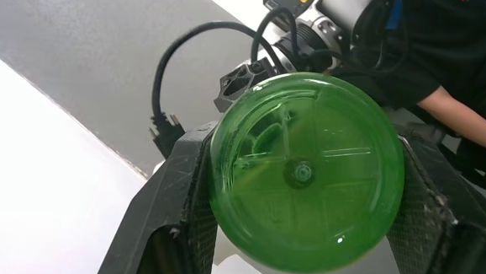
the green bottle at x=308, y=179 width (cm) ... 4
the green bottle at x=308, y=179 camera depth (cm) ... 8
